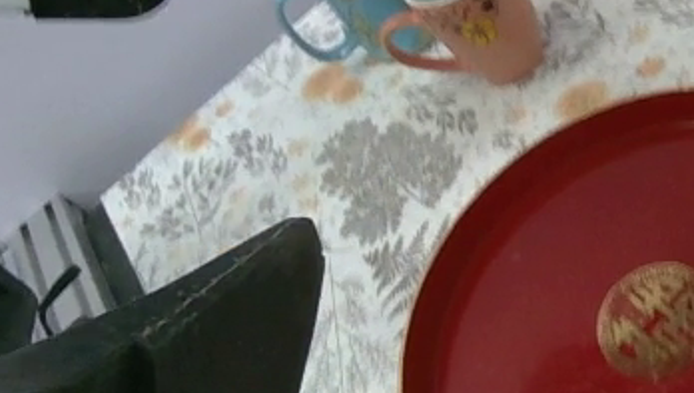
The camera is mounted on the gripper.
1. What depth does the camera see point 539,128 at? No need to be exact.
It's roughly 60 centimetres from the lens.
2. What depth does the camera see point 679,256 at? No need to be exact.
It's roughly 47 centimetres from the lens.
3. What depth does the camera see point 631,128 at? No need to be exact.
It's roughly 54 centimetres from the lens.
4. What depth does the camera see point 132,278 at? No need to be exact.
It's roughly 79 centimetres from the lens.
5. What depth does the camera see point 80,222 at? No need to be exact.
It's roughly 90 centimetres from the lens.
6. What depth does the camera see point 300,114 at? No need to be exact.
It's roughly 79 centimetres from the lens.
